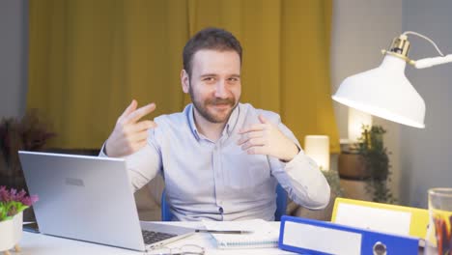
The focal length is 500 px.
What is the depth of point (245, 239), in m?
1.296
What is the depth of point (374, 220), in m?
1.183
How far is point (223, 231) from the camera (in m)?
1.337
